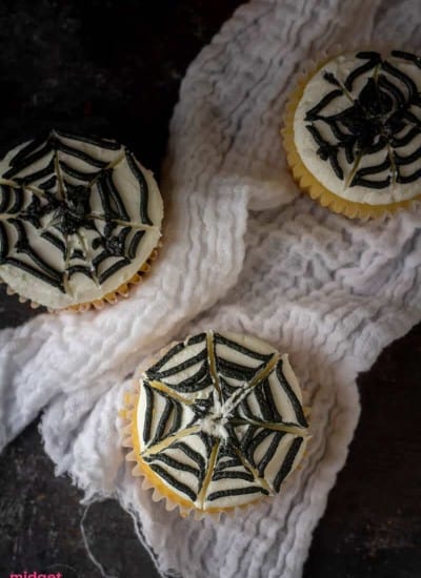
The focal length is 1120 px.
### What width must the gripper clear to close on the cupcake at x=217, y=424? Round it.
3 inches.

### What width must the gripper clear to close on the ridged paper liner at x=151, y=474? Round it.
3 inches.

### depth of the cupcake at x=217, y=424
Round it.
16 inches.

